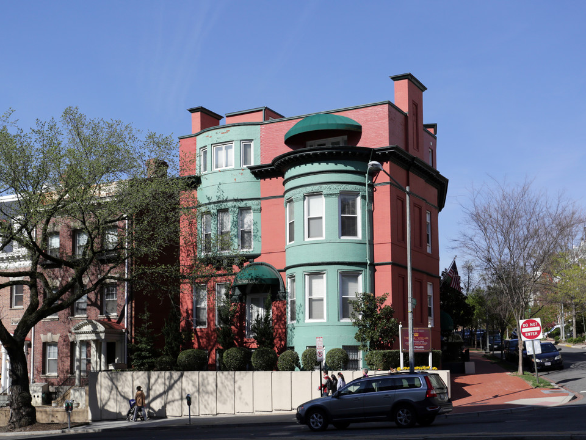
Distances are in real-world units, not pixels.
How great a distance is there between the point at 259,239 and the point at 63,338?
12.9 metres

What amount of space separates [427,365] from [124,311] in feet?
53.0

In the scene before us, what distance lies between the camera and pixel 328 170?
31074mm

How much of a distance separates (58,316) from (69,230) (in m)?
4.94

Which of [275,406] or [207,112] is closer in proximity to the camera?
[275,406]

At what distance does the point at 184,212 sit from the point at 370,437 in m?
19.4

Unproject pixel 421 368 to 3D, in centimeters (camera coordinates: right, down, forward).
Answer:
(515, 594, 2678)

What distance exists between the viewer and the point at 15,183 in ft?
91.8

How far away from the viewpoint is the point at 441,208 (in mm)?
40226

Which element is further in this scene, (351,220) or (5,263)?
(5,263)

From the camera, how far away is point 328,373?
28715mm

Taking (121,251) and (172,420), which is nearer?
(172,420)

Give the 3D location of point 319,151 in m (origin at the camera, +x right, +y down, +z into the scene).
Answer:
(1.23, -3.15, 30.92)

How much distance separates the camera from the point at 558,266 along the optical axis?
5453 cm

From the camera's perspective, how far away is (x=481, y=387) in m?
29.6

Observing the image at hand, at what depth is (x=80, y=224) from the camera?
32.0m

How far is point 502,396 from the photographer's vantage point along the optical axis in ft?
87.4

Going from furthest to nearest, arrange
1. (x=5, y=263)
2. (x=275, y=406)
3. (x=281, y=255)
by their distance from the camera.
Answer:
(x=5, y=263)
(x=281, y=255)
(x=275, y=406)

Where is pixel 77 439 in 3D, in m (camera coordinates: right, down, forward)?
(-7.62, 7.78, 23.69)

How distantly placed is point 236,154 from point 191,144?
3.78 meters

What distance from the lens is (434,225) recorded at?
3601 cm

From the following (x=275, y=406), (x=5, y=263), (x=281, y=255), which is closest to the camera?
(x=275, y=406)

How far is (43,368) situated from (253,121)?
60.0 ft
